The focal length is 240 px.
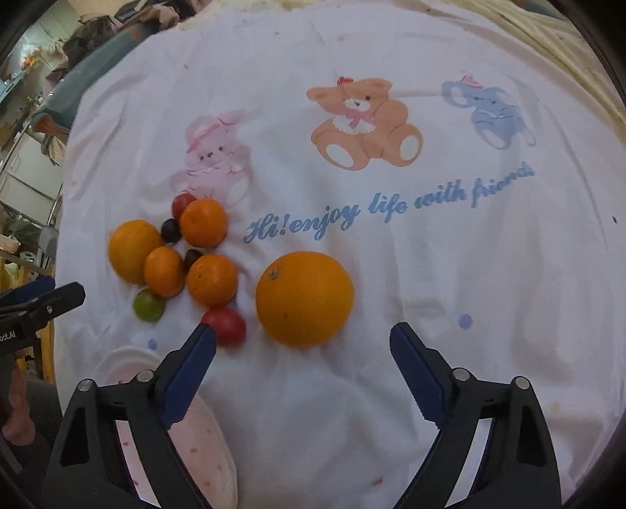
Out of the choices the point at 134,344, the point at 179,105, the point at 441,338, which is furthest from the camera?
the point at 179,105

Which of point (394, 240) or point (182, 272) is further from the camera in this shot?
point (182, 272)

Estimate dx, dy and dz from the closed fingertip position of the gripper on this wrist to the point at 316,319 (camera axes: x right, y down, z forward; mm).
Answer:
(6, -3, 6)

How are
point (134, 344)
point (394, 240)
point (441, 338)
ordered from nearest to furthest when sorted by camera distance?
point (441, 338), point (394, 240), point (134, 344)

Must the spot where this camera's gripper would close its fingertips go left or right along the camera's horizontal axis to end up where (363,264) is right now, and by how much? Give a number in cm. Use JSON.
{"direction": "right", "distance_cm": 4.1}

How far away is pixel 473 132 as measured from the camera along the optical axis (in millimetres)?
168

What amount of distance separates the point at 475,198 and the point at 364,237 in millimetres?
103

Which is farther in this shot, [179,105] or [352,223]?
[179,105]

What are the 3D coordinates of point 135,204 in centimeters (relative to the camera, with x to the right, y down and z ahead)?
(-20.3, -6.7, 23.3)

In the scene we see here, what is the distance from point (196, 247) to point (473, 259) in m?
0.232

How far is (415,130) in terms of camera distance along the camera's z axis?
186 millimetres

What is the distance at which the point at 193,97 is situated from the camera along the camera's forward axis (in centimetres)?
27.8

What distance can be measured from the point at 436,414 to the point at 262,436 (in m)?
0.136

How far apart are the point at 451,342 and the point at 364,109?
0.726ft

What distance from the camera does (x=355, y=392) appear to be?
0.145 m

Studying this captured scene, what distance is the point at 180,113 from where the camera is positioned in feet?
0.886

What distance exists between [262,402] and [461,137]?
0.938 feet

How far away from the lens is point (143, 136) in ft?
0.880

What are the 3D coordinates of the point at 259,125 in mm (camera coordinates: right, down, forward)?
(-47, -143, 226)

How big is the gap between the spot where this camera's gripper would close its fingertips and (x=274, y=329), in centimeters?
2.4

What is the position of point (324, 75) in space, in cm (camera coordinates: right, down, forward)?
(2.5, -22.4, 22.9)

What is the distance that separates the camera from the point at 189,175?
0.238 m

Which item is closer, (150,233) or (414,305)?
(414,305)

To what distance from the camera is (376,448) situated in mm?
122

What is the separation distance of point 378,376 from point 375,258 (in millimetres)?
83

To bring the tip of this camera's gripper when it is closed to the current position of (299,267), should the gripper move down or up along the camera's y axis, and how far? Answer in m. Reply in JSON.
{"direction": "up", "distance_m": 0.033}

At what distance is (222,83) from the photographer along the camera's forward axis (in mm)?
274
